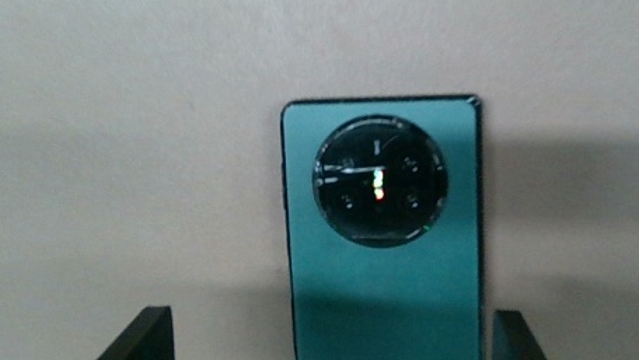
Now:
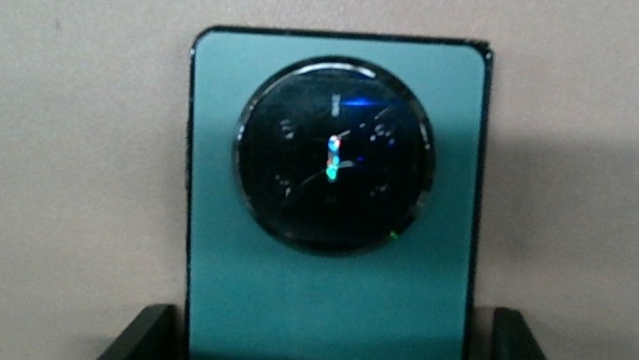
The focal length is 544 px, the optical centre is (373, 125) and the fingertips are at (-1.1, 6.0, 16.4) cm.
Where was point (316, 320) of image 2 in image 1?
[376, 291]
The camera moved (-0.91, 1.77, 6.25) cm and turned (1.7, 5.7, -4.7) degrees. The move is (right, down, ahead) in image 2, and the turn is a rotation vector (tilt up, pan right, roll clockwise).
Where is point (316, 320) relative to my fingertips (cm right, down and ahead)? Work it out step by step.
In image 1: (376, 291)
Lens distortion: small, but there's too little parallax to triangulate reliably
Depth ≈ 13.4 cm
Right of the camera = (x - centre x) * depth / focal length = (316 - 373) * 13.4 / 544 = -1.4 cm
Down from the camera = (y - centre y) * depth / focal length = (320 - 125) * 13.4 / 544 = 4.8 cm
Offset = (right, down, depth) - fingertips = (-1.4, 4.8, 13.4) - (-1.1, 6.0, 16.4) = (-0.3, -1.2, -3.0) cm
Would closing now pinch that exact spot? maybe
